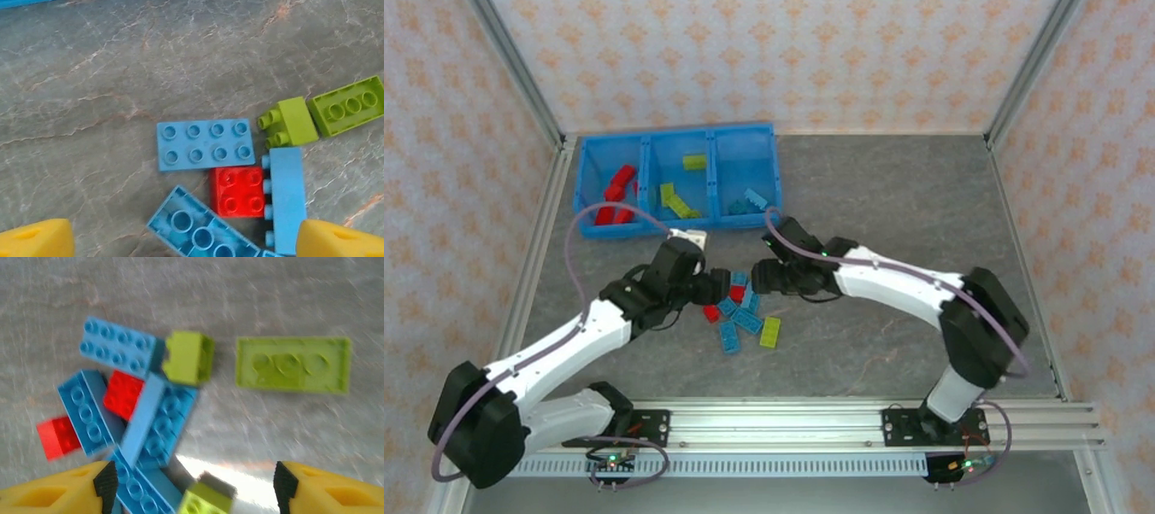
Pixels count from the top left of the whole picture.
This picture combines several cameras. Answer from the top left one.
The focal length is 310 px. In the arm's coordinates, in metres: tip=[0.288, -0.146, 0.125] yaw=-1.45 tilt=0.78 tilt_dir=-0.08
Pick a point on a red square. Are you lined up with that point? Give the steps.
Red square: at (240, 191)
Spot straight below the gripper: (156, 226)
Error right in the picture ~ 0.053 m
Error up in the picture ~ 0.021 m
Picture right, in the arm's axes = (cos(yaw), sin(yaw)) = (cos(-1.45), sin(-1.45)) = (0.121, -0.993)
Picture up, in the arm's axes = (-sin(yaw), cos(yaw)) = (0.993, 0.121)
Move = error right * picture right + error up * picture up = 0.053 * (0.121, -0.993) + 0.021 * (0.993, 0.121) = (0.027, -0.050) m
Goal = tip + move = (0.288, -0.146) + (0.027, -0.050) = (0.315, -0.196) m
Length of the move = sqrt(0.027**2 + (-0.050)**2) = 0.057 m
Lined up (within 0.02 m)? 0.057 >= 0.02, so no
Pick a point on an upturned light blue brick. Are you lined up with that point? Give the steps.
Upturned light blue brick: at (204, 237)
Spot straight below the gripper: (156, 226)
Error right in the picture ~ 0.029 m
Error up in the picture ~ -0.007 m
Picture right, in the arm's axes = (cos(yaw), sin(yaw)) = (cos(-1.45), sin(-1.45)) = (0.121, -0.993)
Picture up, in the arm's axes = (-sin(yaw), cos(yaw)) = (0.993, 0.121)
Move = error right * picture right + error up * picture up = 0.029 * (0.121, -0.993) + (-0.007) * (0.993, 0.121) = (-0.003, -0.030) m
Goal = tip + move = (0.288, -0.146) + (-0.003, -0.030) = (0.285, -0.176) m
Length of the move = sqrt((-0.003)**2 + (-0.030)**2) = 0.030 m
Lined up (within 0.02 m)? 0.030 >= 0.02, so no
